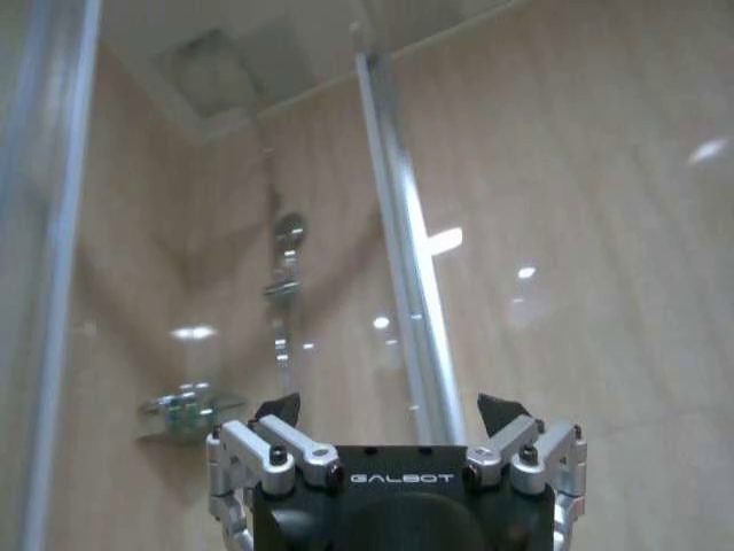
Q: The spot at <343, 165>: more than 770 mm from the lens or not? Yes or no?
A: Yes.
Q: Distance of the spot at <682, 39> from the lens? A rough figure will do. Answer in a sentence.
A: The spot at <682, 39> has a depth from the camera of 1173 mm.
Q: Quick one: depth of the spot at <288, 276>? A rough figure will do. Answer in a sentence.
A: Relative to the camera, the spot at <288, 276> sits at a depth of 1261 mm.
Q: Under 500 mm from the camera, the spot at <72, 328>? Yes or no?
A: No.
